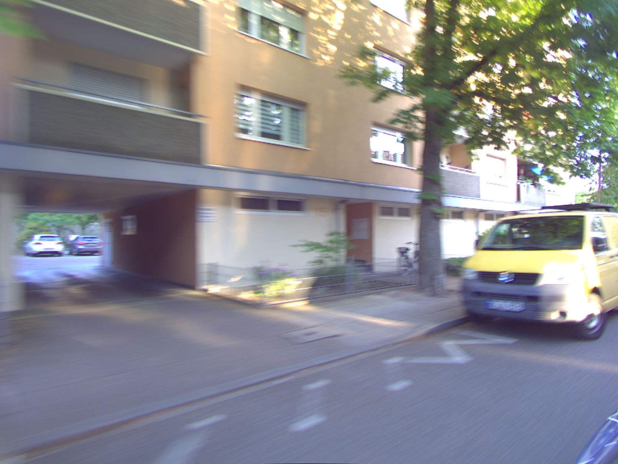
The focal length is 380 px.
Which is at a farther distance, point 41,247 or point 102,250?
point 41,247

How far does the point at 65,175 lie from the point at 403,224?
436 inches

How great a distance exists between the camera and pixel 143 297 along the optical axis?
8.57 metres

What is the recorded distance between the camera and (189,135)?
9021mm

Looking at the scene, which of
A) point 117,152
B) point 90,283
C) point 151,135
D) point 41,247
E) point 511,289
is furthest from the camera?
point 41,247

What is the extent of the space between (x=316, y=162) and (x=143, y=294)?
608 cm

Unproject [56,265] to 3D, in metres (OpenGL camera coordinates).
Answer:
(-11.95, -1.54, -18.29)

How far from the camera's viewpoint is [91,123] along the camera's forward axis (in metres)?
7.73

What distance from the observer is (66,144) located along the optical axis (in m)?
7.44

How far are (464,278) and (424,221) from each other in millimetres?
3009

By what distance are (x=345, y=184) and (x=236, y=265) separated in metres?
4.82

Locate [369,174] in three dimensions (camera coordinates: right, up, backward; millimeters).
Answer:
(2138, 1954, -13405)

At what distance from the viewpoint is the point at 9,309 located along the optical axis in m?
7.20

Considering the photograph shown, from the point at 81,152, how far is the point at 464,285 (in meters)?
7.37

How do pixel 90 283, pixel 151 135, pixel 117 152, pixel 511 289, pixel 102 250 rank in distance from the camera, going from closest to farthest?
pixel 511 289 → pixel 117 152 → pixel 151 135 → pixel 90 283 → pixel 102 250

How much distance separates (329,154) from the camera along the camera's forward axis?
481 inches

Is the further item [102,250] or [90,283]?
[102,250]

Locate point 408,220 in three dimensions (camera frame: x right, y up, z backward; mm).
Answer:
(3885, 447, -14897)

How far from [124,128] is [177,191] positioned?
2.91 metres

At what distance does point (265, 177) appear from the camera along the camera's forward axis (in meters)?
9.93

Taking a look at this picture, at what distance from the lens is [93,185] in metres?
9.38

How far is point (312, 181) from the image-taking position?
35.7 feet

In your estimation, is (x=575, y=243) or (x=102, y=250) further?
(x=102, y=250)
